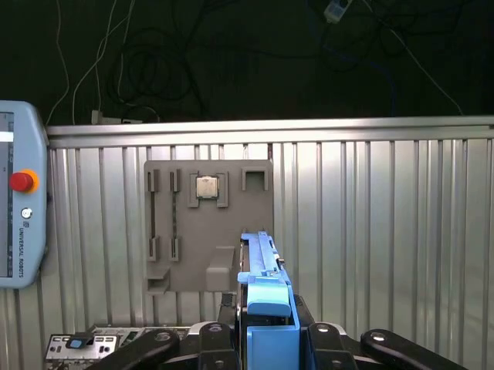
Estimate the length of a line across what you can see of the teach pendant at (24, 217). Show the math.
True size ≈ 29.2 cm
Opposite edges: (24, 102), (24, 287)
Size in the image = 287 − 102 = 185 px
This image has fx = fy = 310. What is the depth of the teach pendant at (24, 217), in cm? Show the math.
Distance = focal length × true size ÷ size in the image = 310 × 29.2 ÷ 185 = 48.9 cm
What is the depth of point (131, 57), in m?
1.33
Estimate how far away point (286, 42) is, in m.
1.31
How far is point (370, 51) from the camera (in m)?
1.31
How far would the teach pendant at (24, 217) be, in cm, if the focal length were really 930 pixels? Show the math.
Distance = focal length × true size ÷ size in the image = 930 × 29.2 ÷ 185 = 146.8 cm
